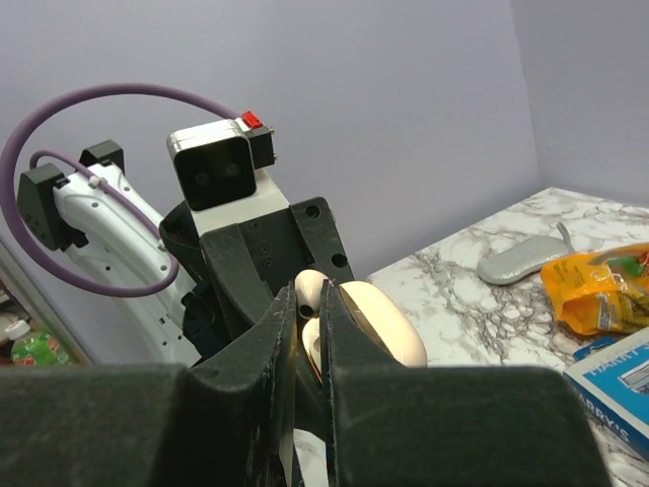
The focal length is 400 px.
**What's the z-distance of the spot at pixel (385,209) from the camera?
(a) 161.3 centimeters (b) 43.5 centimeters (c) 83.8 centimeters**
c

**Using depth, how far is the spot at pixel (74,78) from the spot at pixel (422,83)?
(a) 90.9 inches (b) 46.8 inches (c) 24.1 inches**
c

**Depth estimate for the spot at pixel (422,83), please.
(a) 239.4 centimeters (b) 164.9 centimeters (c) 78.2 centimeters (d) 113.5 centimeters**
c

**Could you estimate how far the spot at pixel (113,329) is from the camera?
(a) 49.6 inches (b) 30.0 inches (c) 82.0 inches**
b

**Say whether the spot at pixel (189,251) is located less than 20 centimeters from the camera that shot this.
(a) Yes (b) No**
b

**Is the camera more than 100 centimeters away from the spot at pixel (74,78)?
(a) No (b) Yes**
a

